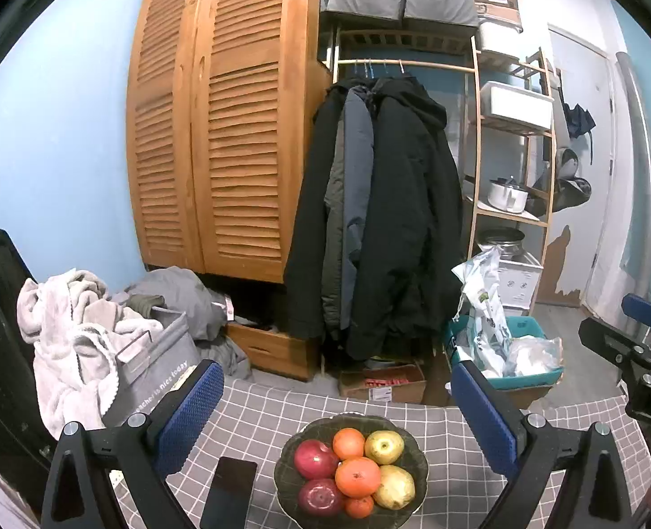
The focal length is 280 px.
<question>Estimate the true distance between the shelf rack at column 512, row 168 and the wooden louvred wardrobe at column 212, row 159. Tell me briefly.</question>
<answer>Approximately 1140 mm.</answer>
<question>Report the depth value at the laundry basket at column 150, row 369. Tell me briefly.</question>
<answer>Approximately 458 mm.</answer>
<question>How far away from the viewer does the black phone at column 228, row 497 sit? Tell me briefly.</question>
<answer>305 mm from the camera.</answer>
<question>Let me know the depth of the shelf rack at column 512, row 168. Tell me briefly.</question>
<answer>Close to 907 mm.</answer>
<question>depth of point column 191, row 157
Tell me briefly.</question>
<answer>Around 773 mm.</answer>
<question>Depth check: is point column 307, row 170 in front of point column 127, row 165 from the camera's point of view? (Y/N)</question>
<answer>Y.</answer>
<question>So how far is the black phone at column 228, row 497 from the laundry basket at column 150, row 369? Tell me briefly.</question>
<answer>Just about 303 mm.</answer>
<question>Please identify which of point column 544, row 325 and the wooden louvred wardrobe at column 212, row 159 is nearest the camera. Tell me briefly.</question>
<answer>The nearer one is the wooden louvred wardrobe at column 212, row 159.</answer>
